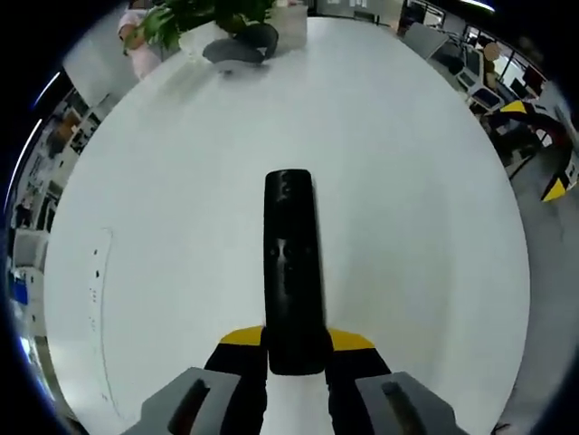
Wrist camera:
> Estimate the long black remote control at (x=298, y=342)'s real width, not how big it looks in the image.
approx. 0.036m
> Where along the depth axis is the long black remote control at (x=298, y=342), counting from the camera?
approx. 0.100m
